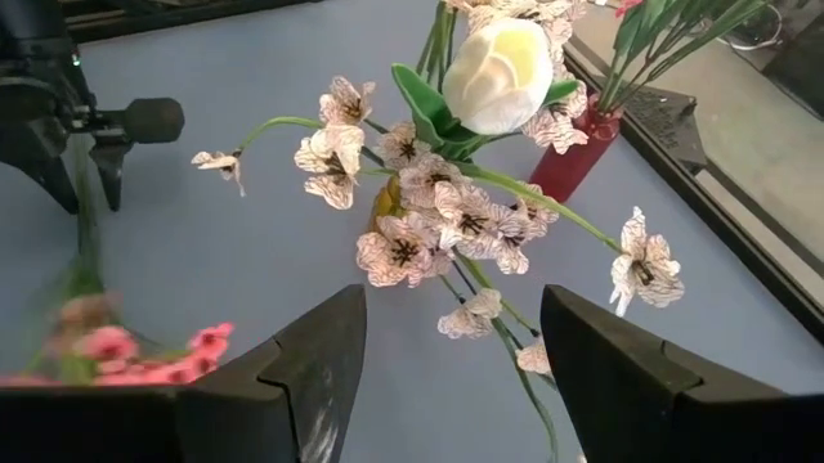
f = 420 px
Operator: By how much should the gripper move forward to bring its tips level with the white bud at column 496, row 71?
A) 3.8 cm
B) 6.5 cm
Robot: A) 3.8 cm
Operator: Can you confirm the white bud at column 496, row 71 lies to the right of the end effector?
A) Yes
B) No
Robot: A) Yes
